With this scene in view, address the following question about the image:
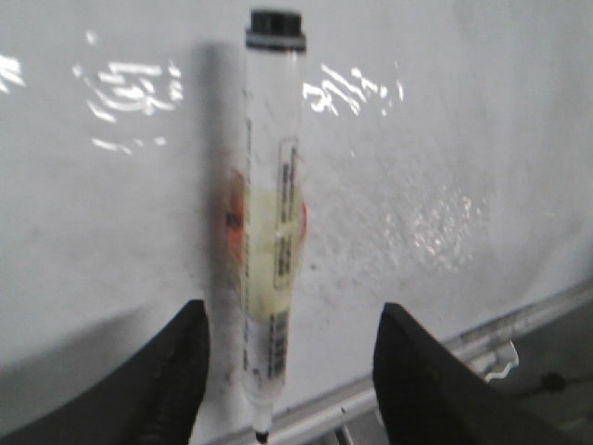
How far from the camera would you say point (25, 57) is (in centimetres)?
10.3

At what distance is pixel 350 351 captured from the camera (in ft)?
0.699

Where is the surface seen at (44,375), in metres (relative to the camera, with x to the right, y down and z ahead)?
(-0.072, 0.049, 0.131)

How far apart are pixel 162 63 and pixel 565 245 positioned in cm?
30.8

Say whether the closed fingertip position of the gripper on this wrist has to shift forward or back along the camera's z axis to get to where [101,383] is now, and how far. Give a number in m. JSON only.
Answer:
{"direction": "back", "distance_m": 0.041}

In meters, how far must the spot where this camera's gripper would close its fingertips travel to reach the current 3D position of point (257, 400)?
0.048

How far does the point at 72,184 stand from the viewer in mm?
118

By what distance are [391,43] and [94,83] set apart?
0.339 feet

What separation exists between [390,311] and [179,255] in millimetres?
70

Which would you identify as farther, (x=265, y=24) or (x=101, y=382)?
(x=265, y=24)

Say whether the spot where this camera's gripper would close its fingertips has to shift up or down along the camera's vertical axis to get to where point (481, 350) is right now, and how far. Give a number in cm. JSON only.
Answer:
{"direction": "down", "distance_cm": 5.7}

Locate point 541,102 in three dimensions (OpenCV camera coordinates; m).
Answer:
(0.128, -0.053, 0.242)

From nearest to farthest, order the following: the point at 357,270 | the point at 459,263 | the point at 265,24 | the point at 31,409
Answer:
1. the point at 265,24
2. the point at 31,409
3. the point at 357,270
4. the point at 459,263

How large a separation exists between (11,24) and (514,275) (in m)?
0.288

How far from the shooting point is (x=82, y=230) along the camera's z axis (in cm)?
12.4

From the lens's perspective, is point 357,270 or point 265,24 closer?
point 265,24

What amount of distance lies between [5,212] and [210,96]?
6.0cm

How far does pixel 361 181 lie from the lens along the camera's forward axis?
181 mm

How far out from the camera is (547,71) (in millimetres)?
235

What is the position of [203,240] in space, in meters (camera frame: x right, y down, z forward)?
(-0.030, 0.012, 0.148)

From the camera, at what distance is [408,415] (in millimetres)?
91

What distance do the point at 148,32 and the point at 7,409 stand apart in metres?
0.110

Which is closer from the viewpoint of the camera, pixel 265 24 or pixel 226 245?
pixel 265 24

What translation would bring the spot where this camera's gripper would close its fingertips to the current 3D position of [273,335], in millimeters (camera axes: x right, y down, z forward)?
(-7, 7, 25)

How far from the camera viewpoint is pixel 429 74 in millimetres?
184

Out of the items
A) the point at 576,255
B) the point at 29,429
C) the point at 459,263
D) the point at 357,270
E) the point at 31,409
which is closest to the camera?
the point at 29,429

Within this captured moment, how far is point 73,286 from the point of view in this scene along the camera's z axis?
0.418 ft
